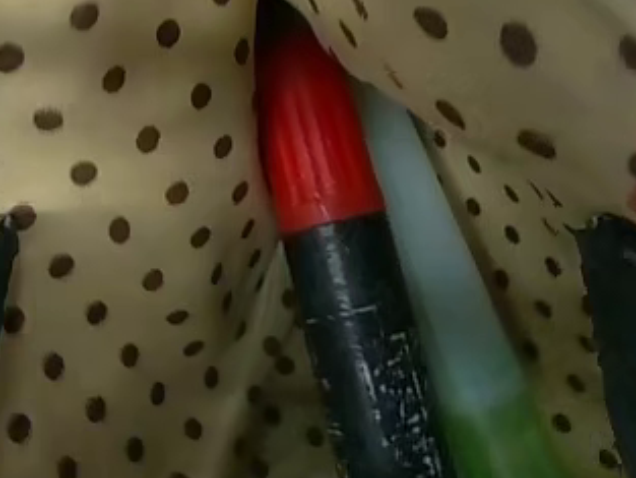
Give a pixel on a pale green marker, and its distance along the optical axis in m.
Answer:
[494,468], 0.123 m

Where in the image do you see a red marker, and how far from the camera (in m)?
(315, 161), 0.118 m

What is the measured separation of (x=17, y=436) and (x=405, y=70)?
6.5cm

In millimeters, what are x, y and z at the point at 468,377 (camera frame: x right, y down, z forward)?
(22, 20, 125)

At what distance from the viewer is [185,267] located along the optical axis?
11.8 centimetres

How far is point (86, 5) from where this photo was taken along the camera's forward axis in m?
0.091

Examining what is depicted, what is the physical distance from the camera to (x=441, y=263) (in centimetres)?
12.6

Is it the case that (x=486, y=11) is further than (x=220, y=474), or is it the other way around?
(x=220, y=474)

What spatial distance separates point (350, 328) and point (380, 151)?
0.027m

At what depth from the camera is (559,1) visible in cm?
6.8

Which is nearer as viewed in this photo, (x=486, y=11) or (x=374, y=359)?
(x=486, y=11)

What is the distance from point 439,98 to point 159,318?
2.05 inches

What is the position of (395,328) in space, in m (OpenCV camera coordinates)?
(0.011, 0.013, 0.121)

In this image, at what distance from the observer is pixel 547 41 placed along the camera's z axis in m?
0.072

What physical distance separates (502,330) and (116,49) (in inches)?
2.82

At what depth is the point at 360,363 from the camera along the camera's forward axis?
11.9cm

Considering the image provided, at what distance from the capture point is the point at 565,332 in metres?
0.122

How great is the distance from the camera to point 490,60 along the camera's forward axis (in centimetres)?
7.8
